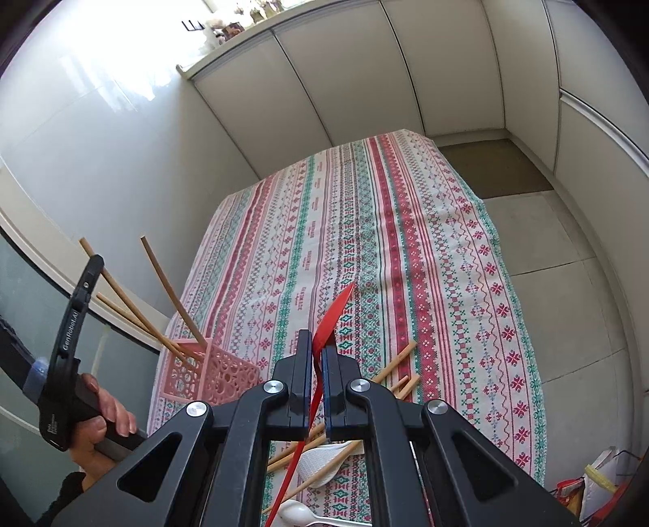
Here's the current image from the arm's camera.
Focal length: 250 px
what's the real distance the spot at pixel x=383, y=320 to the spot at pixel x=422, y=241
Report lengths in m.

roughly 0.128m

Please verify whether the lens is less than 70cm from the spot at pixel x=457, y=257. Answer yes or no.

Yes

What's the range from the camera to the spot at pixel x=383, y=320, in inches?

Maybe 11.3in.

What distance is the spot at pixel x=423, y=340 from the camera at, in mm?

Roughly 252mm.

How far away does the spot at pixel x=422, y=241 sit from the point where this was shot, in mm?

Estimated at 325mm.

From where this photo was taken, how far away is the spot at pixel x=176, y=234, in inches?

Looks like 26.3in.

